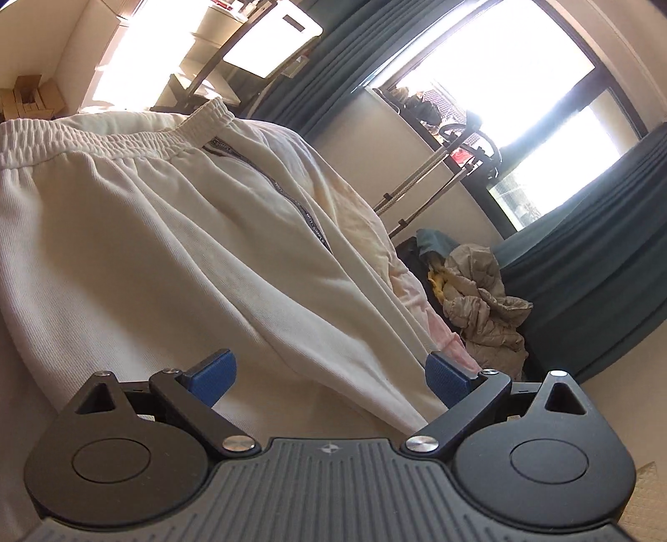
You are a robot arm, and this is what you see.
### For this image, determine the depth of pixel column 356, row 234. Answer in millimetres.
517 mm, roughly.

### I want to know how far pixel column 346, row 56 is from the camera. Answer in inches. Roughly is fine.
Approximately 56 in.

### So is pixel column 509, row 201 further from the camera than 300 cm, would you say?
No

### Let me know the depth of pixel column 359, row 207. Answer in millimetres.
Looks like 573 mm.

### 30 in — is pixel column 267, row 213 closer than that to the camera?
Yes

